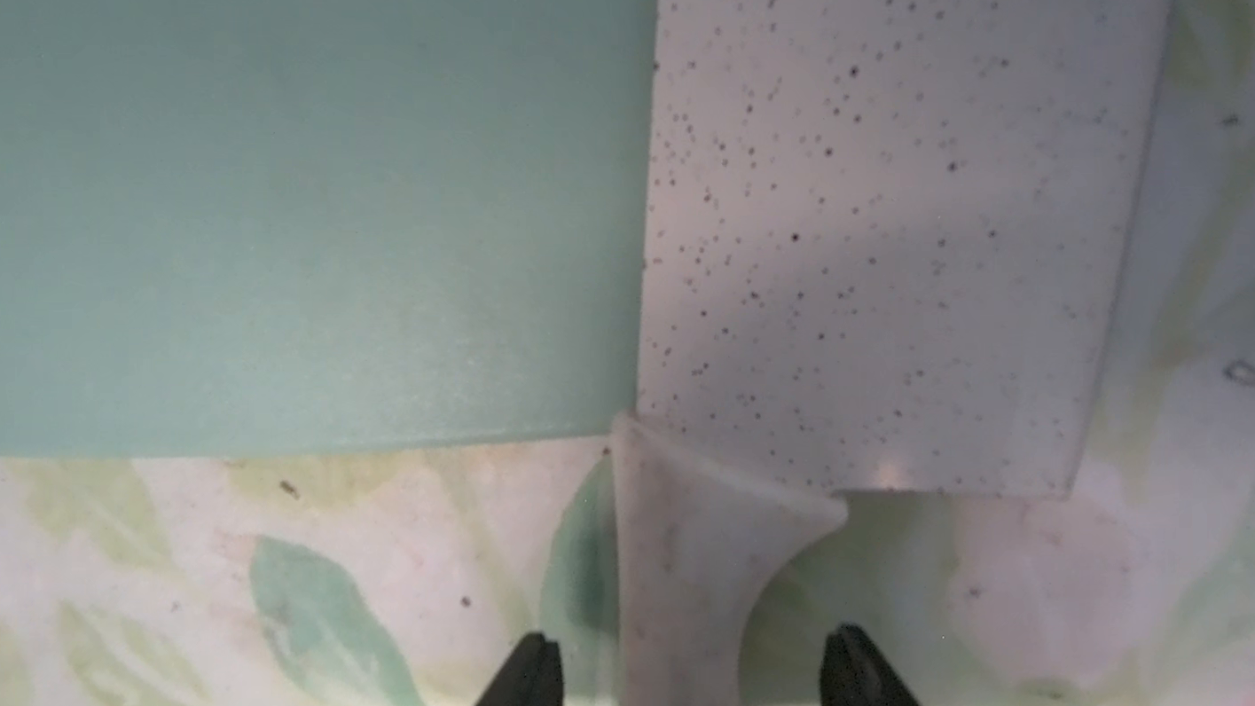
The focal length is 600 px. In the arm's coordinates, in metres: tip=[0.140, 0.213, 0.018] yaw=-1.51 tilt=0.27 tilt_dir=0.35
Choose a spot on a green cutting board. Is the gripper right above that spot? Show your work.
Green cutting board: pixel (239, 21)
Going straight down, the gripper lands at: (669, 641)
Offset right in the image ≈ -0.062 m
Offset up in the image ≈ 0.088 m
Image right, in the arm's axes = (cos(yaw), sin(yaw)) = (cos(-1.51), sin(-1.51)) = (0.061, -0.998)
Image up, in the arm's axes = (-sin(yaw), cos(yaw)) = (0.998, 0.061)
Move = offset right × image right + offset up × image up = -0.062 × (0.061, -0.998) + 0.088 × (0.998, 0.061) = (0.084, 0.067) m
Target = tip + move = (0.140, 0.213) + (0.084, 0.067) = (0.224, 0.280) m
Distance to move = √(0.084² + 0.067²) = 0.107 m
Lined up (within 0.02 m)? 0.107 ≥ 0.02, so no
